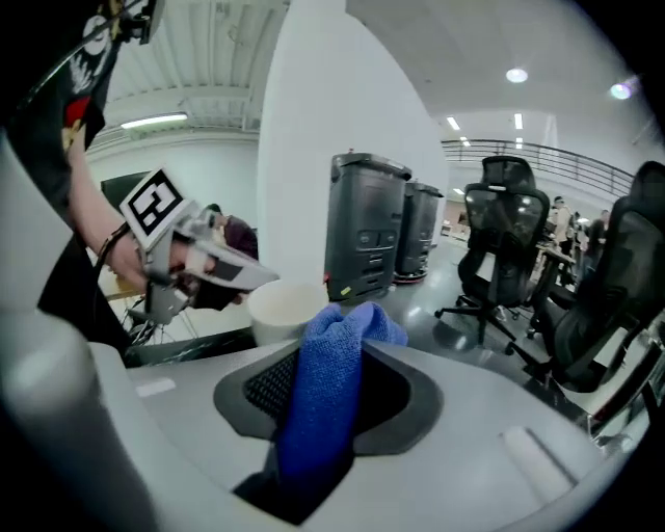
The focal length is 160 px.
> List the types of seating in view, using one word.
Chairs
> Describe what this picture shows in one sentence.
A gripper holds a blue cloth near a white cup, while a person with another gripper device stands at the left and office chairs and large dark bins stand in a bright indoor space.
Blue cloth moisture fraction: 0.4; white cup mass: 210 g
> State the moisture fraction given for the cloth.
0.4
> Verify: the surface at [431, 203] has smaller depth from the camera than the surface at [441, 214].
Yes.
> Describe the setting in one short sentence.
It is a bright, open indoor space that looks like an office or workshop.
